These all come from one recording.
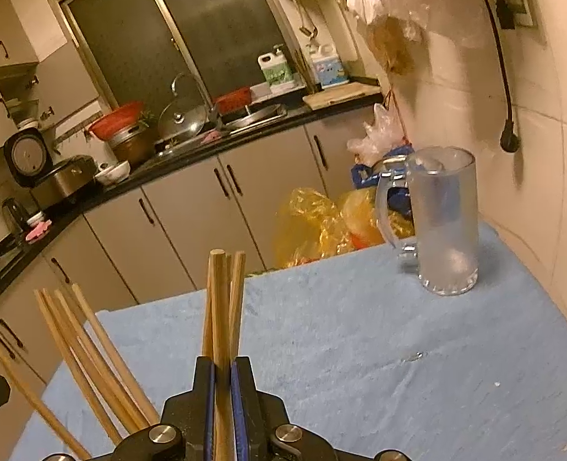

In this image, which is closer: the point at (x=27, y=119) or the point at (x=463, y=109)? The point at (x=463, y=109)
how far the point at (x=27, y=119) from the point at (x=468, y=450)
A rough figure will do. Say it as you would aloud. Two hundred thirty-one centimetres
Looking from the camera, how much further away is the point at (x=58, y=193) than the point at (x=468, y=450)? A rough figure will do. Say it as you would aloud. One hundred eleven centimetres
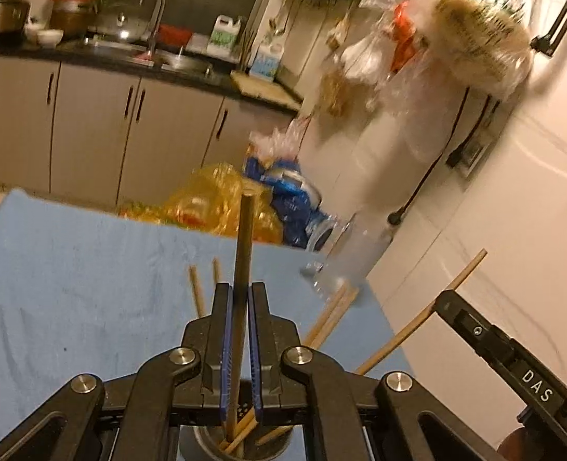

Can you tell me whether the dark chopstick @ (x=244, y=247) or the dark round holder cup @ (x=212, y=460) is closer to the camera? The dark chopstick
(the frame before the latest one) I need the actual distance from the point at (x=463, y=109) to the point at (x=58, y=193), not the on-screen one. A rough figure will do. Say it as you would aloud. One hundred fifty-eight centimetres
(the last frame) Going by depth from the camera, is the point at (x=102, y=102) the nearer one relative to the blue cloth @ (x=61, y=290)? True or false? False
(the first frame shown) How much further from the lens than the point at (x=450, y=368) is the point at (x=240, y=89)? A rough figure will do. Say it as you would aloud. One hundred forty-six centimetres
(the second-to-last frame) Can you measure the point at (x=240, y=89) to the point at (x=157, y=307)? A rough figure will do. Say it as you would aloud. One hundred fifty-two centimetres
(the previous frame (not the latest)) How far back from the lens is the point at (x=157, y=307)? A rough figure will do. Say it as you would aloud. Fifty-one centimetres
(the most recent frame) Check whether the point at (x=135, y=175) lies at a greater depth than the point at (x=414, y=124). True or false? True
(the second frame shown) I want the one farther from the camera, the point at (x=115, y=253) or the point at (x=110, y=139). The point at (x=110, y=139)
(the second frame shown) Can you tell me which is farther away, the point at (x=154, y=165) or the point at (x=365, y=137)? The point at (x=154, y=165)
